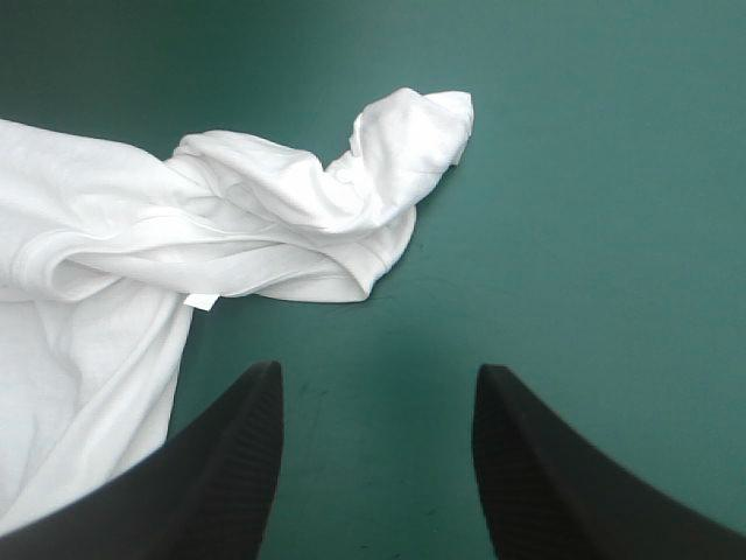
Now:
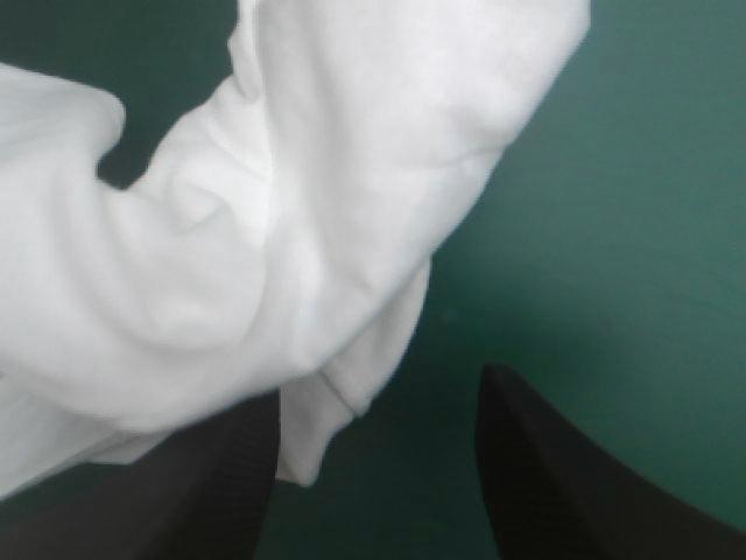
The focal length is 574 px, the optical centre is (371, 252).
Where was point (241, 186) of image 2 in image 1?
[359, 178]
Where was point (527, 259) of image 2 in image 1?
[459, 222]
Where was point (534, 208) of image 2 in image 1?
[461, 203]
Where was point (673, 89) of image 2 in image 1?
[511, 163]
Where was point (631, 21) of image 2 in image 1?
[496, 139]
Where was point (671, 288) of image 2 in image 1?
[513, 234]
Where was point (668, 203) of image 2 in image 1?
[511, 203]
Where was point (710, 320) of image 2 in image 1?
[528, 247]
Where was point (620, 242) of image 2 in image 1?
[494, 216]
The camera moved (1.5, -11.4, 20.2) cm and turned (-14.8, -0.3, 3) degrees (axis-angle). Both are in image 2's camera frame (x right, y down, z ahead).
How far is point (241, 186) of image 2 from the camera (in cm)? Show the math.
In image 1: (359, 178)
Lens distortion: small
Corrected for the turn = (359, 178) rotated by (14.8, 0.3, -3) degrees = (353, 19)
Disparity in y = 19 - 186 = -167 px
Pixels from centre = 19 - 252 = -233 px
Depth = (focal length * move down - pixels from centre * move ahead) / disparity = (574 * (-11.4) - (-233) * 20.2) / (-167) = (-6543.6 - (-4706.6)) / (-167) = -1837 / (-167) = 11.0 cm
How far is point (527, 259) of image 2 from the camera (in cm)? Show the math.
In image 1: (459, 222)
Lens distortion: small
Corrected for the turn = (459, 222) rotated by (14.8, 0.3, -3) degrees = (461, 63)
Disparity in y = 63 - 259 = -196 px
Pixels from centre = 63 - 252 = -189 px
Depth = (focal length * move down - pixels from centre * move ahead) / disparity = (574 * (-11.4) - (-189) * 20.2) / (-196) = (-6543.6 - (-3817.8)) / (-196) = -2725.8 / (-196) = 13.9 cm
